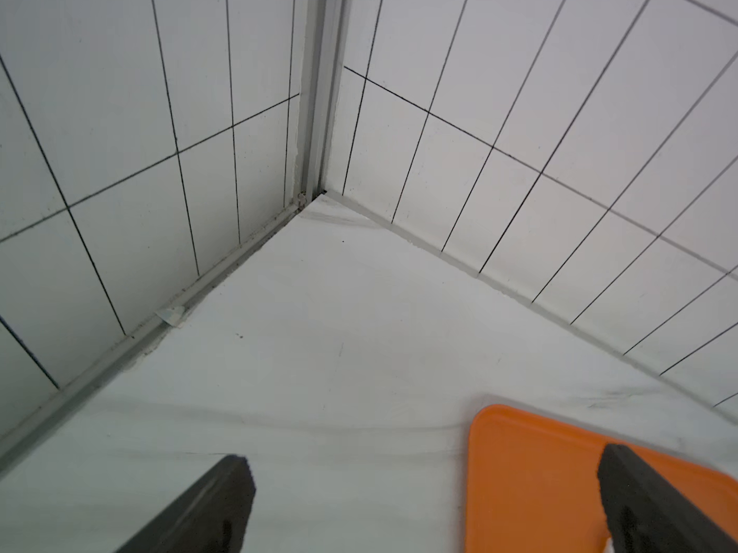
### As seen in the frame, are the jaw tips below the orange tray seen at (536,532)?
No.

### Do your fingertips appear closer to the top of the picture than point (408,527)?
Yes.

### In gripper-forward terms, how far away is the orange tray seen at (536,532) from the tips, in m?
0.094 m.

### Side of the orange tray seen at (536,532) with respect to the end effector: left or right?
Right.

